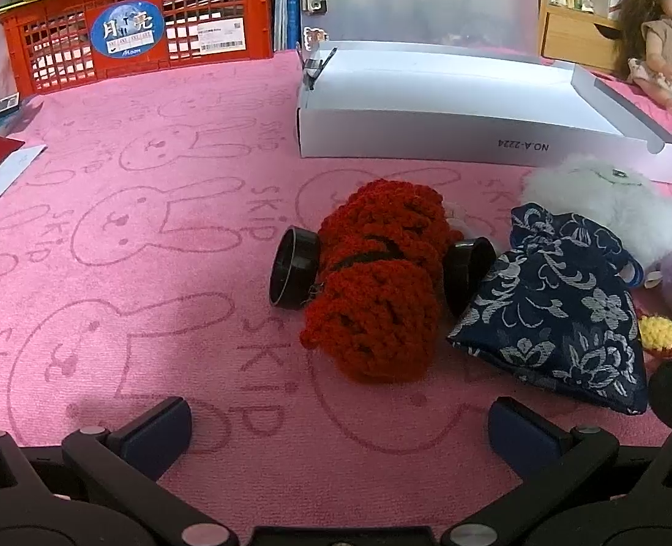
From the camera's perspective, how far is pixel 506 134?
28.1 centimetres

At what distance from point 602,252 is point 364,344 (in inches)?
4.89

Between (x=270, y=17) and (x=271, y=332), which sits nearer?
(x=271, y=332)

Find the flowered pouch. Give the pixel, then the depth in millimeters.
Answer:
(553, 313), 151 millimeters

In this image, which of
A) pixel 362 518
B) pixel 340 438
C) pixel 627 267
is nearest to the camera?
pixel 362 518

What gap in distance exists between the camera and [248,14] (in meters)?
0.50

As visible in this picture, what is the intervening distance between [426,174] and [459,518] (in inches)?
8.37

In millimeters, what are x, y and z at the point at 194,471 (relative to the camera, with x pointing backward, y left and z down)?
(-139, 48, 66)

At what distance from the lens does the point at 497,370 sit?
16.9 cm

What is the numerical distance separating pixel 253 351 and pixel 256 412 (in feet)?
0.09

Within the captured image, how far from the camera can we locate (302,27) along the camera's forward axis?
0.51m

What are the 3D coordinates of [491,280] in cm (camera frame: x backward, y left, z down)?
(-16.8, -5.9, 0.2)

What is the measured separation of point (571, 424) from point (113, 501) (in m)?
0.15

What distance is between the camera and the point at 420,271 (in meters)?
0.15

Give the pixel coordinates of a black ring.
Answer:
(292, 276)

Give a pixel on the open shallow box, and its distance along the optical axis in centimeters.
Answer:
(467,115), 27.6 centimeters

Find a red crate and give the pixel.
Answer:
[142, 32]

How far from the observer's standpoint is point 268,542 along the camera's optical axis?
0.194 ft

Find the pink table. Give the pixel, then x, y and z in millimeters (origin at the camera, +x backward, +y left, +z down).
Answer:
(100, 250), at (-230, 131, -13)

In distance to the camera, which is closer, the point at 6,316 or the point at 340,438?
the point at 340,438

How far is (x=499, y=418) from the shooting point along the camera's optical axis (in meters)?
0.13

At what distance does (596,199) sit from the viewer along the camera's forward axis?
7.96 inches
